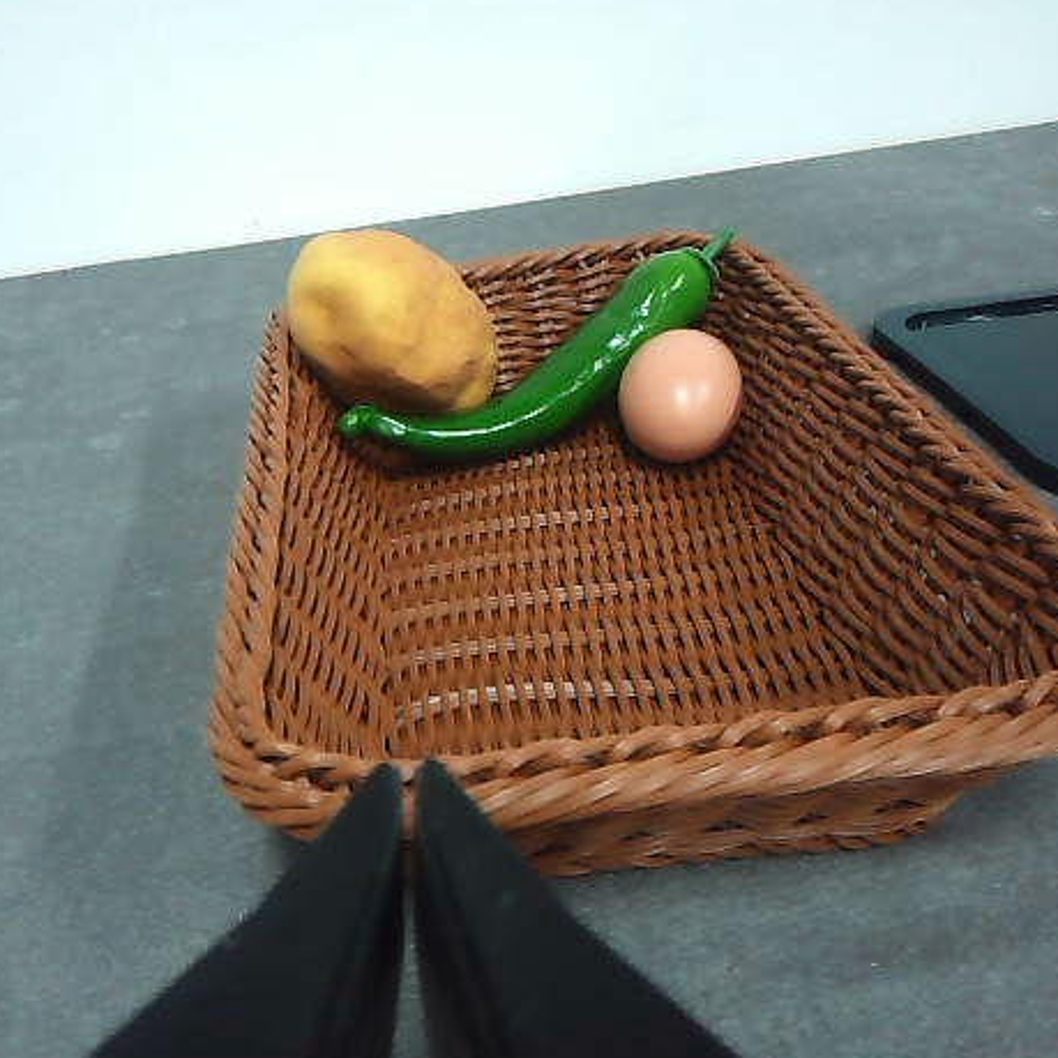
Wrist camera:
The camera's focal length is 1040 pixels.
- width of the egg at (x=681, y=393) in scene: 42 mm
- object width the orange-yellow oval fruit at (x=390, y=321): 77 mm
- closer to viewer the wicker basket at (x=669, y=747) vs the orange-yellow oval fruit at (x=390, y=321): the wicker basket
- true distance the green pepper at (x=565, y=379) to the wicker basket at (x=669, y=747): 218 mm
